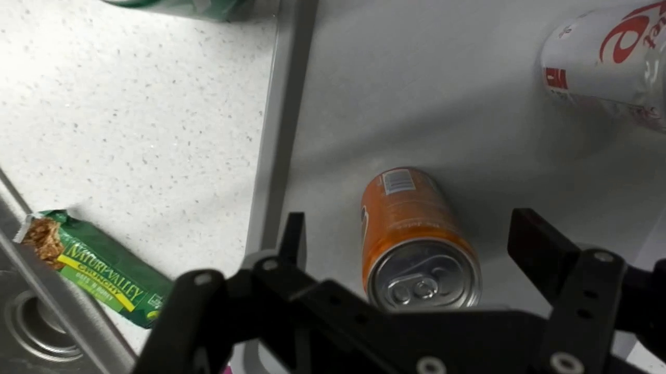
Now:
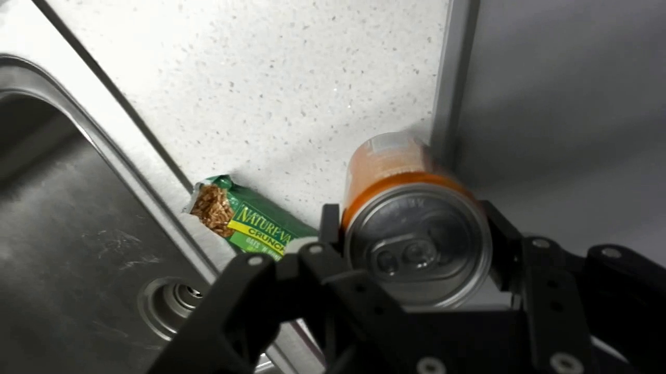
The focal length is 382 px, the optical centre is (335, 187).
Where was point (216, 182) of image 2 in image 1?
[50, 216]
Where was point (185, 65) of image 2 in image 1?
[30, 101]
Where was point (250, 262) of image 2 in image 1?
on the gripper
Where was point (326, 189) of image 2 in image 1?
[166, 232]
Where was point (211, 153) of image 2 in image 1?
[54, 186]
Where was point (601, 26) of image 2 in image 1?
[406, 124]
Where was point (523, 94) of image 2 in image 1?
[343, 171]
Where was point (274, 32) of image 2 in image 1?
[118, 85]
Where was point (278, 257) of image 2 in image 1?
[109, 295]
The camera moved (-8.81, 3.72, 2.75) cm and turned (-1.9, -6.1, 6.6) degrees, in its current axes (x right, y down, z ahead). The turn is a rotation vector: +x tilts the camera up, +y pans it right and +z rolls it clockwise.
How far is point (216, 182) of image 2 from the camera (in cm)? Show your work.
Match in image 1: (50, 216)
Lens distortion: small
Without the rotation = (50, 216) rotated by (1.9, 6.1, -6.6) degrees = (114, 230)
Parallax in x = 114 - 216 = -102 px
Pixels from centre = 114 - 335 = -221 px
Depth = (focal length * move right - pixels from centre * move ahead) / parallax = (382 * (-8.81) - (-221) * 2.75) / (-102) = (-3365.42 - (-607.75)) / (-102) = -2757.67 / (-102) = 27.0 cm
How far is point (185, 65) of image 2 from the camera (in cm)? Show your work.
Match in image 1: (30, 101)
Lens distortion: small
Without the rotation = (30, 101) rotated by (1.9, 6.1, -6.6) degrees = (82, 126)
Parallax in x = 82 - 185 = -103 px
Pixels from centre = 82 - 335 = -253 px
Depth = (focal length * move right - pixels from centre * move ahead) / parallax = (382 * (-8.81) - (-253) * 2.75) / (-103) = (-3365.42 - (-695.75)) / (-103) = -2669.67 / (-103) = 25.9 cm
